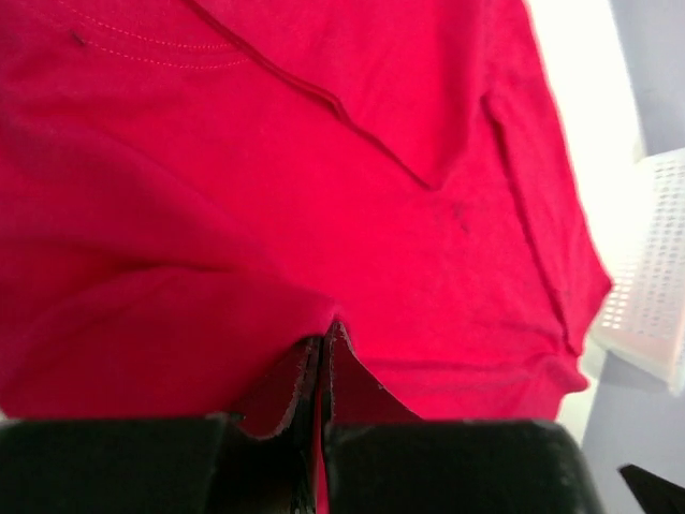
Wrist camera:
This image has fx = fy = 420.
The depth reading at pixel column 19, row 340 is 12.6 centimeters.
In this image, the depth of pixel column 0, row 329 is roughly 12.4 centimeters.
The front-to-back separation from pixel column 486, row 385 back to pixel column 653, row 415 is 31.4 centimeters.
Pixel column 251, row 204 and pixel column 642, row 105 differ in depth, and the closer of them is pixel column 251, row 204.
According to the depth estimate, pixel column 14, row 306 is 12.6 centimeters from the camera.
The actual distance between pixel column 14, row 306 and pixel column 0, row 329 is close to 0.8 centimeters.
